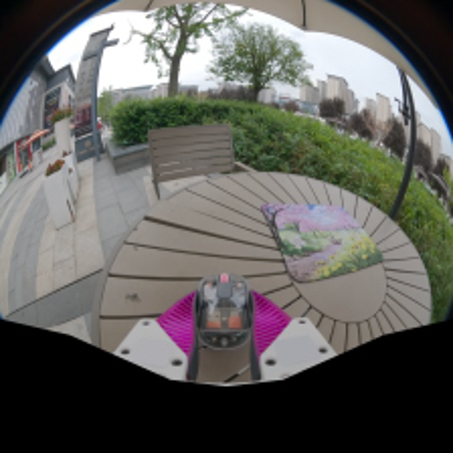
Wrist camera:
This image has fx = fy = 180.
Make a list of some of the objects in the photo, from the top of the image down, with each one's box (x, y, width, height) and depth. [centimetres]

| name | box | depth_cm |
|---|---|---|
| brown slatted chair | [148, 125, 105, 73] | 90.1 |
| floral mouse pad | [263, 204, 119, 79] | 31.3 |

